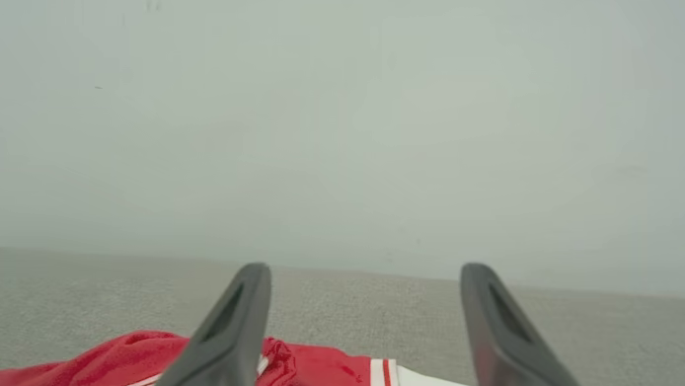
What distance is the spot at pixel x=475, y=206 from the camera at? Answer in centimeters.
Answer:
about 56.3 centimeters
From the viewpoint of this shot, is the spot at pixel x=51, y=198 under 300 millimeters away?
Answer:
no
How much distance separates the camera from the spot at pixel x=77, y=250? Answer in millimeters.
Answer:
about 743 millimeters
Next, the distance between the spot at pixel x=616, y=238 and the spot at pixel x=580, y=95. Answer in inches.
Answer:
about 6.5 inches
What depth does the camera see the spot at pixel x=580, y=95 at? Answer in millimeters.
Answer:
about 504 millimeters
